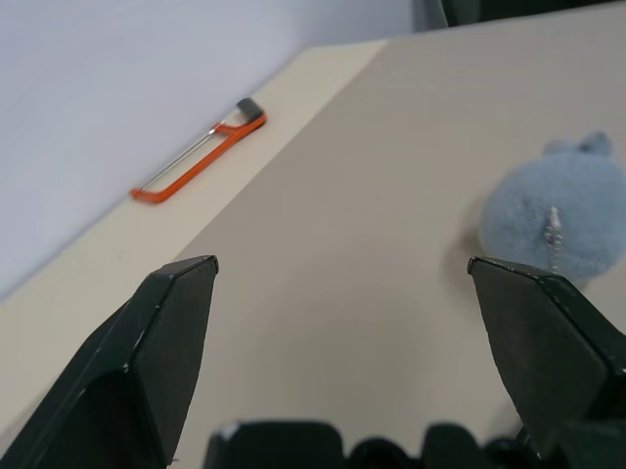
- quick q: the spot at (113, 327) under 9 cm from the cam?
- yes
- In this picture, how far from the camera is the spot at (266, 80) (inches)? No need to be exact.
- 30 in
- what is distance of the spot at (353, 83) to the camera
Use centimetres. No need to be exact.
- 60 cm
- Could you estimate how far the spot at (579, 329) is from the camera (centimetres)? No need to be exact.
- 6 cm
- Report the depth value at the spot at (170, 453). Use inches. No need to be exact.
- 3 in
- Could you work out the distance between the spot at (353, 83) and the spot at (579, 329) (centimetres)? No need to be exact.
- 59 cm
